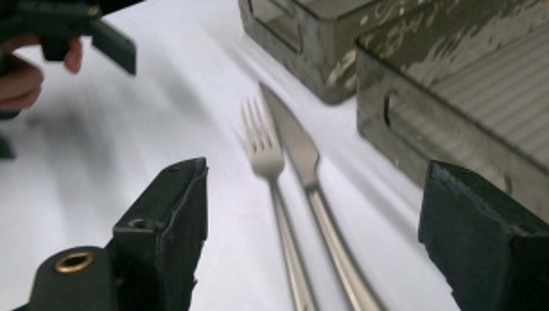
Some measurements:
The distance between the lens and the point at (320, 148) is 28.3 centimetres.
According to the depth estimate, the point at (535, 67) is 30.2 centimetres from the camera.
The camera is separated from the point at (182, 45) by 40.5 centimetres.
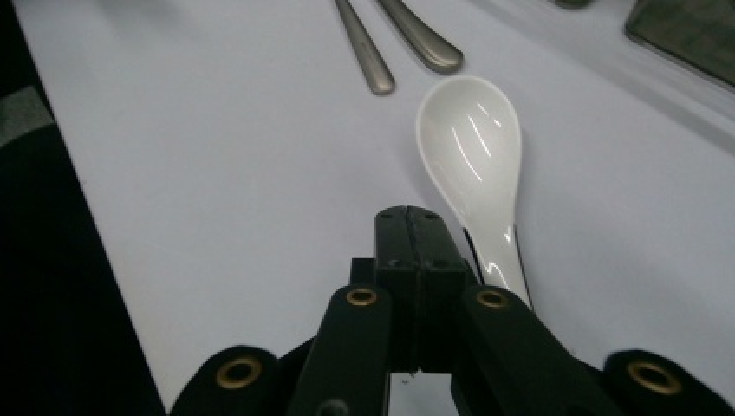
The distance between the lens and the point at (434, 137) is 15.4 centimetres.
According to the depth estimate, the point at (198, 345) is 14.0 centimetres from the camera.
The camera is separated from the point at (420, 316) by 7.3 centimetres.
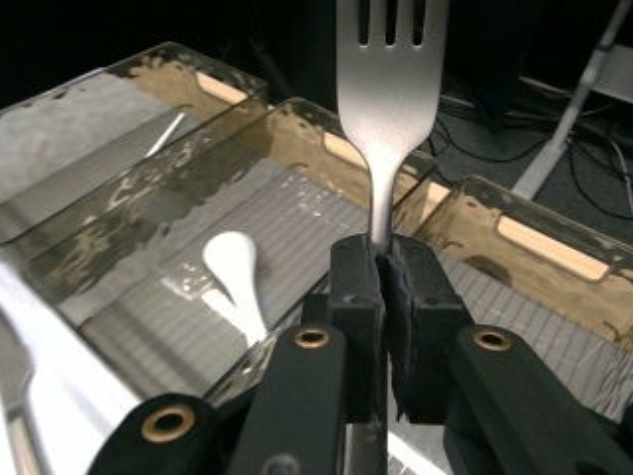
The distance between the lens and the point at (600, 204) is 135.4 centimetres.
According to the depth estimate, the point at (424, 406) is 7.5 centimetres from the camera.
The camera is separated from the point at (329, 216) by 39.8 centimetres.
